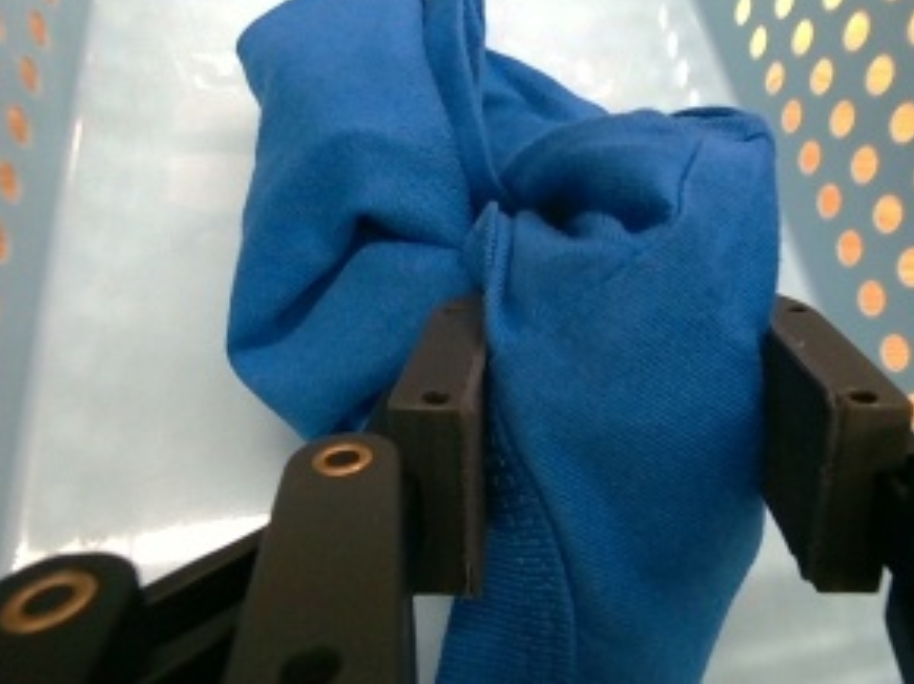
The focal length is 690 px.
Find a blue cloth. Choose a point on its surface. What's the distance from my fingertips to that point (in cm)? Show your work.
Where the fingertips would meet: pixel (604, 351), depth ≈ 11.4 cm
Blue cloth: pixel (455, 184), depth ≈ 9.9 cm
Ahead = object depth − fingertip depth = 9.9 − 11.4 = -1.5 cm
Right of the fingertips ≈ -2.3 cm
Down from the fingertips ≈ -2.5 cm
Straight-line distance = √(ahead² + right² + down²) = √((-1.5)² + (-2.3)² + (-2.5)²) = 3.7 cm
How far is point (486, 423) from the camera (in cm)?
8.1
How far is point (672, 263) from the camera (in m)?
0.081
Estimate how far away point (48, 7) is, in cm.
16.7
